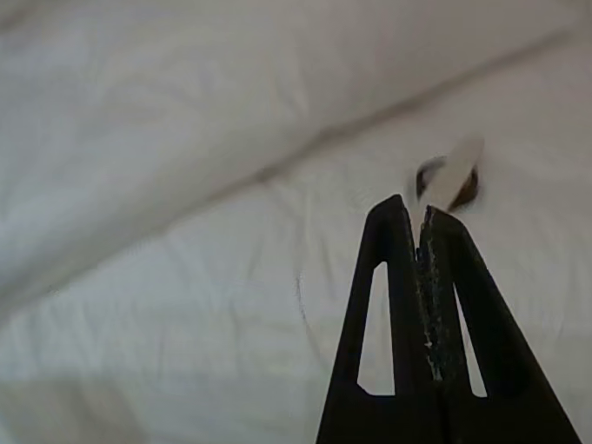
**Checking: how far is point (438, 157) from my camera right now? A rough figure will do.**
The camera is 53 centimeters from point (438, 157).

**point (303, 185) further than 100 centimeters from cam
Return a boolean.**
false

**Measure how far point (438, 157) and point (338, 15) are from each other. A rough figure will do.**
About 16 centimeters apart.

**Give me the depth of point (338, 15). A rough figure will do.**
It's about 51 centimeters away.

